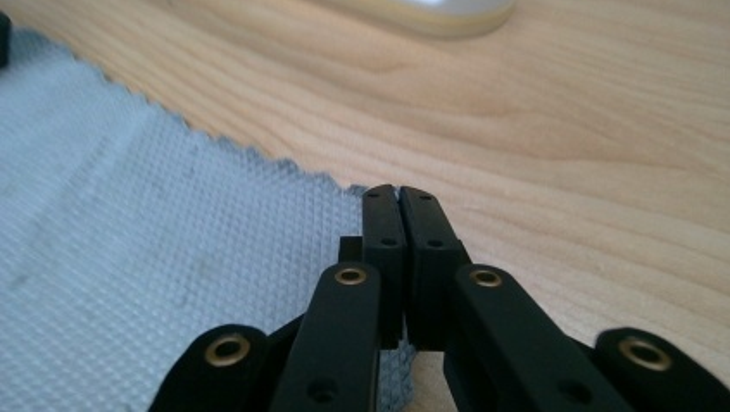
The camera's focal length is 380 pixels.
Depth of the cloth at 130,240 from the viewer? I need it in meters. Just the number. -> 0.124
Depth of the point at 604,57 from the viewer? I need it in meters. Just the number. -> 0.165
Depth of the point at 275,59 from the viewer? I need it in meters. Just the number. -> 0.172
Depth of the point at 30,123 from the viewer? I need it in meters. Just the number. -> 0.152
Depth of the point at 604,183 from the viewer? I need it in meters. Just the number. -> 0.129
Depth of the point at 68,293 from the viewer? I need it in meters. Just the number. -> 0.115
